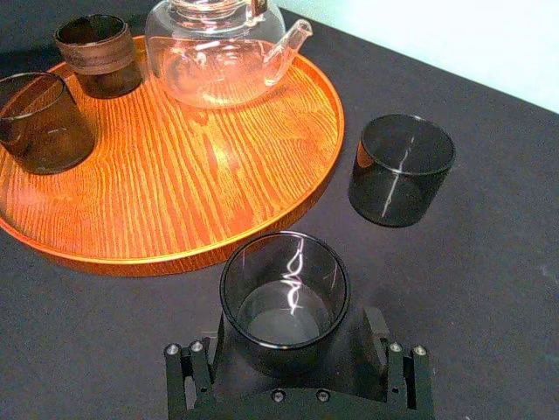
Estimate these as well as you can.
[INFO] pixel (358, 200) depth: 10.5 in.
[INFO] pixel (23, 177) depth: 11.5 in.
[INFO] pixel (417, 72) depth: 15.8 in.
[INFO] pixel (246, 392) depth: 7.6 in.
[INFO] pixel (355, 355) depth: 8.1 in.
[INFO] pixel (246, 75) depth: 12.6 in.
